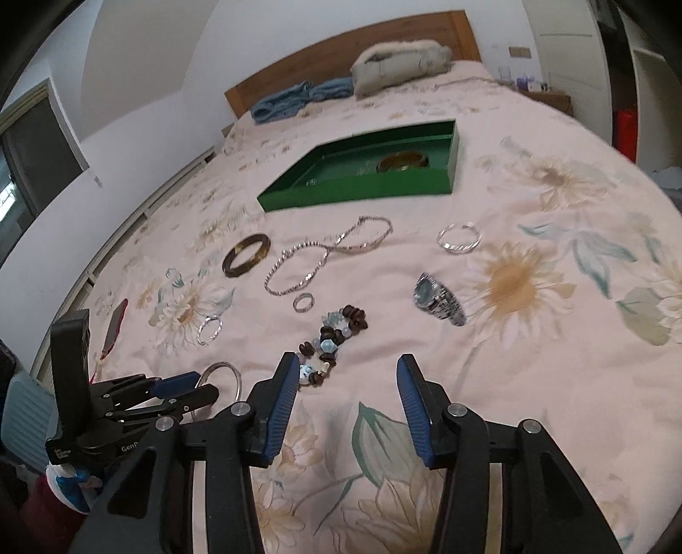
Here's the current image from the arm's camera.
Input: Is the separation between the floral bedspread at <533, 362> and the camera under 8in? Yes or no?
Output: yes
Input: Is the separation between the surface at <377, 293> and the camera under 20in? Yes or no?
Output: yes
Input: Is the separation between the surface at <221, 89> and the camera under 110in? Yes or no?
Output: yes
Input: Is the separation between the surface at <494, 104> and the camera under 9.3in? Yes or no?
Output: no
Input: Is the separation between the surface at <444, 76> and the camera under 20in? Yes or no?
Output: no
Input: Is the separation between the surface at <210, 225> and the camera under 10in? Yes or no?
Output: no
